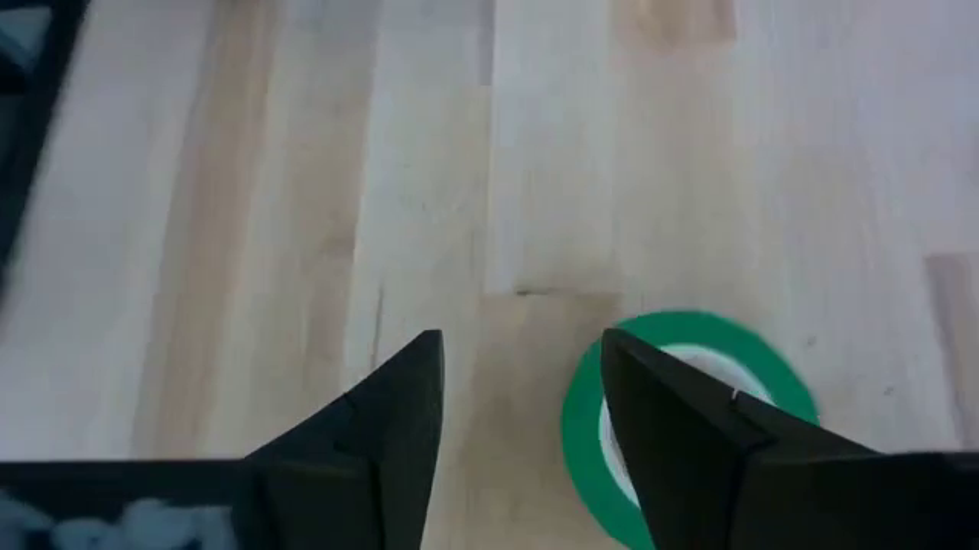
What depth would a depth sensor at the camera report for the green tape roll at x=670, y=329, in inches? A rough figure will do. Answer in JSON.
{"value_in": 5}

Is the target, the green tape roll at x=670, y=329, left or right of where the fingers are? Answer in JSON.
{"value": "right"}

